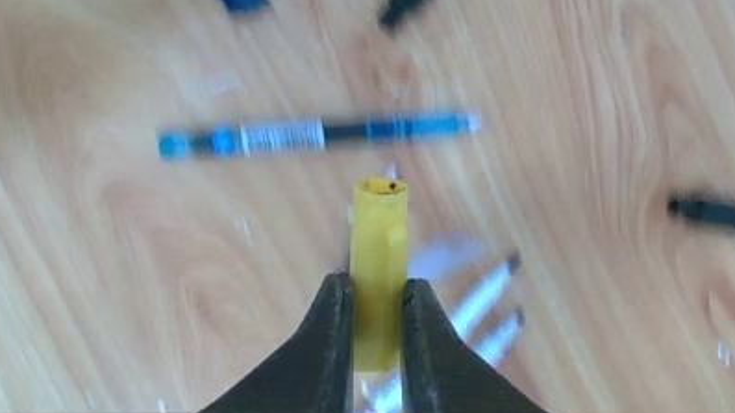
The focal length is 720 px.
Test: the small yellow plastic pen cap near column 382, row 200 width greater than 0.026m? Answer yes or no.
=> no
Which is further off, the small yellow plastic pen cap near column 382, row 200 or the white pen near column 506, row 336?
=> the white pen
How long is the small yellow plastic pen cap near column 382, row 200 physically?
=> 3.8cm
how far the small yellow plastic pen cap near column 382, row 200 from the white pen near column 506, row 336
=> 16.1cm
